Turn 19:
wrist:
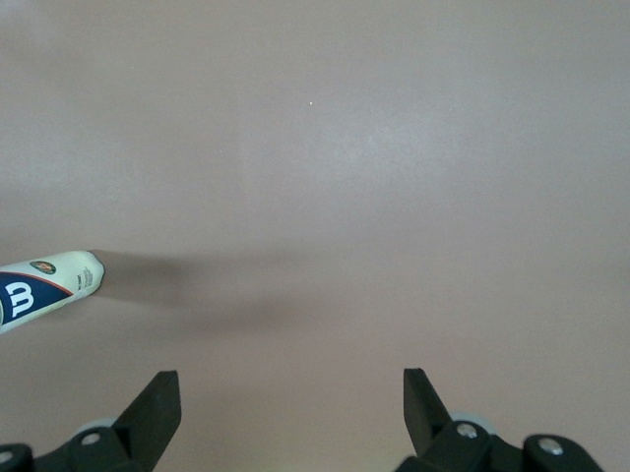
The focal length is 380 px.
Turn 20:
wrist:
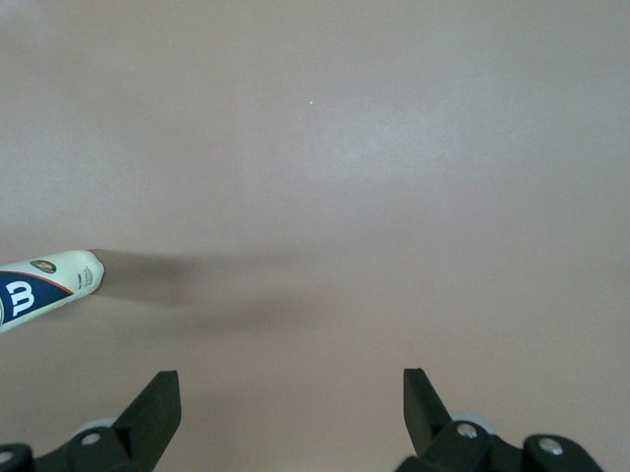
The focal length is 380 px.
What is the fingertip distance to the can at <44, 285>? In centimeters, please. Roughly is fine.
~44 centimeters
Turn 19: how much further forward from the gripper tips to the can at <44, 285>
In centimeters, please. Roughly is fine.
~30 centimeters
